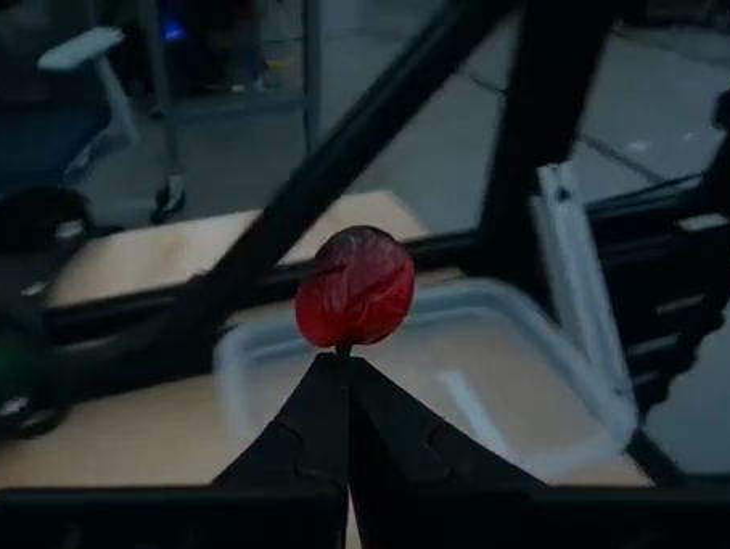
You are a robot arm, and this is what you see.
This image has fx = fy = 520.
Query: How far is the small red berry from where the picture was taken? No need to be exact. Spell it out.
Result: ten centimetres
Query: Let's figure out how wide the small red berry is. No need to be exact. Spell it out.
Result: two centimetres
